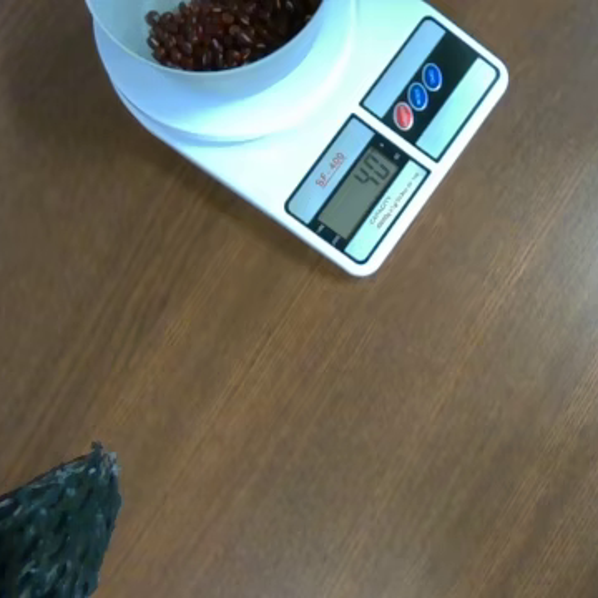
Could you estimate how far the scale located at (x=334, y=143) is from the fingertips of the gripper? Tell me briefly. Around 9.5 inches to the scale located at (x=334, y=143).
